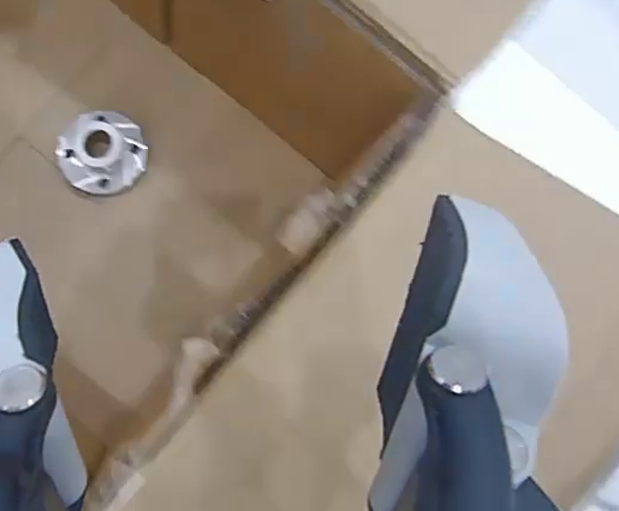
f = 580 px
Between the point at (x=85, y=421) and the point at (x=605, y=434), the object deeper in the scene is the point at (x=85, y=421).
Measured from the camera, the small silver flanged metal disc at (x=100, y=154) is 0.359 metres away.
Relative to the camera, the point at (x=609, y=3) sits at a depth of 1.214 metres.
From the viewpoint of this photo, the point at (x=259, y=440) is 0.213 metres away.
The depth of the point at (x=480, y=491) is 0.072 metres.
